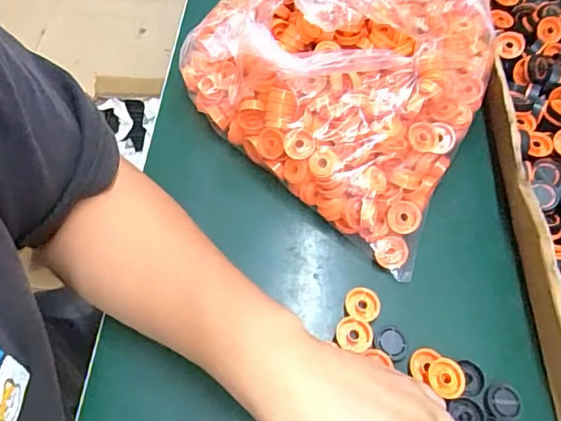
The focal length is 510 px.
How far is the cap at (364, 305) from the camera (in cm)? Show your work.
Edges: (343, 305), (380, 305)
True size: about 2.8 cm
Size in the image = 380 - 343 = 37 px
Distance = focal length * true size / size in the image = 510 * 2.8 / 37 = 38.6 cm
